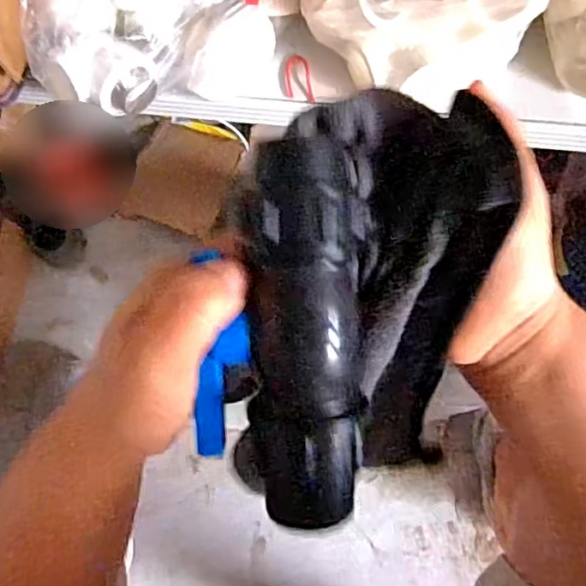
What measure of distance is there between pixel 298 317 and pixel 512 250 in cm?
9.8

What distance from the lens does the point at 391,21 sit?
53.9cm

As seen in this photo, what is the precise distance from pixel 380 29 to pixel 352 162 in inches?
14.08

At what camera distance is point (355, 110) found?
24.6 cm

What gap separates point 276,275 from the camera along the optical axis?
22.4 cm

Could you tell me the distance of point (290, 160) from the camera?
21.5 centimetres

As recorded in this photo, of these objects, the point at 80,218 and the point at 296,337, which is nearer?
the point at 296,337

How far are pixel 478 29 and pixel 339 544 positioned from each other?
2.045 ft

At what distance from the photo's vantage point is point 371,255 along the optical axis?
26.4cm

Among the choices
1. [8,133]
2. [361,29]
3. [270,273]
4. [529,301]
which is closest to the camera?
[270,273]

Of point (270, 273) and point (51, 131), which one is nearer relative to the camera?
point (270, 273)

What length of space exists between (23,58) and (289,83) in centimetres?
27.7

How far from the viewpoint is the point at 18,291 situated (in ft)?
2.464

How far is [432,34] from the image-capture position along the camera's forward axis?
0.556 m

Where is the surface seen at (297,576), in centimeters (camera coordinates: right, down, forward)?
(0.4, 32.9, 76.9)

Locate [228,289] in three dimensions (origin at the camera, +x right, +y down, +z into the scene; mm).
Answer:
(-25, -4, 220)

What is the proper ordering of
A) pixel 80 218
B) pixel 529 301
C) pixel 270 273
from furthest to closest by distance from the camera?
pixel 80 218
pixel 529 301
pixel 270 273

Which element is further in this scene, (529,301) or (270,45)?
(270,45)

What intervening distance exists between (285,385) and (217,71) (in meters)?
0.444

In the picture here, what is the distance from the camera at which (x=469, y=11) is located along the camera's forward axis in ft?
1.765

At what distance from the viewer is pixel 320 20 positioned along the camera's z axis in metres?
0.562

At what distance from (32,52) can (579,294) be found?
0.789 m

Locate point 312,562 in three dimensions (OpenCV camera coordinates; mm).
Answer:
(22, 313, 768)
